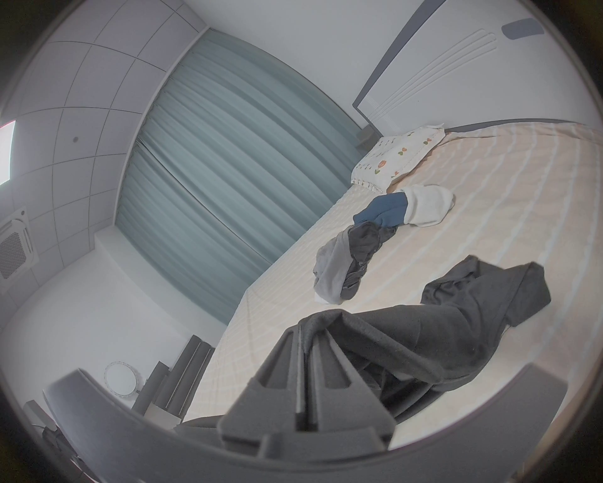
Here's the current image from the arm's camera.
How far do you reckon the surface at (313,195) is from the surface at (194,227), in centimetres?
149.5 centimetres.
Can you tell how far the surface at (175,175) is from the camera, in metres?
1.541 metres.
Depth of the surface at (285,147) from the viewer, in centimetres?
141.9 centimetres.
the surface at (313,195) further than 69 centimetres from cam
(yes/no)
Yes.
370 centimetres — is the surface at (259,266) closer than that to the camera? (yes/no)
Yes.
